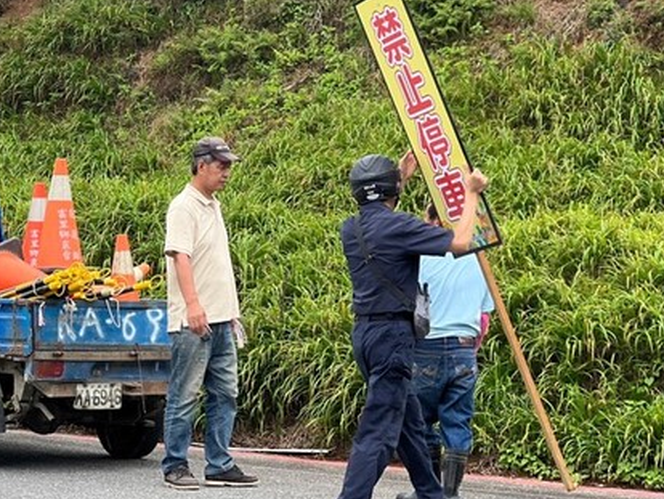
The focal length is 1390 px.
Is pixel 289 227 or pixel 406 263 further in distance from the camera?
pixel 289 227

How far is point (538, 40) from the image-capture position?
1643cm

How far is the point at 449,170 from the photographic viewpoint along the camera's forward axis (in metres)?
7.82

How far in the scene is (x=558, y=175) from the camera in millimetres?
13831

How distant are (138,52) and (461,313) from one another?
13419 mm

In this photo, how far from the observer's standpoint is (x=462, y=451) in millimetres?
7836

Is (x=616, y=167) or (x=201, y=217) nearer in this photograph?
(x=201, y=217)

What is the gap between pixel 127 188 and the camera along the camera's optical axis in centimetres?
1612

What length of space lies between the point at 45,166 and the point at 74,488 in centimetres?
1056

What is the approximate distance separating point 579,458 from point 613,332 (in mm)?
1078

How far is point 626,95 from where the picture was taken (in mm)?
14949

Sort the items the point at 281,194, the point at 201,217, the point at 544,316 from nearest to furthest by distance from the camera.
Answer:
the point at 201,217, the point at 544,316, the point at 281,194

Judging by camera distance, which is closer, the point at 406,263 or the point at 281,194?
the point at 406,263

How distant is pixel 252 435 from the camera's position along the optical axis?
11370mm

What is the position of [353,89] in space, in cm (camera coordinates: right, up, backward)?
(27, 201, -1738)

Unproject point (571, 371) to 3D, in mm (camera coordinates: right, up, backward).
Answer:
(1710, -869, -9895)

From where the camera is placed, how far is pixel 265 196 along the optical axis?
49.8 ft

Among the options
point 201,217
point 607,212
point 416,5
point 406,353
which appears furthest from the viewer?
point 416,5

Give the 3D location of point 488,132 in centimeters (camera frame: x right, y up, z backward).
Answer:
(171, 128, -1514)

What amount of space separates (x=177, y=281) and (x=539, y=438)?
285 centimetres

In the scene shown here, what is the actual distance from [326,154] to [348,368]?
547cm

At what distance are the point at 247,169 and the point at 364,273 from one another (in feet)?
31.5

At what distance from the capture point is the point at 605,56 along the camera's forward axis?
15.6m
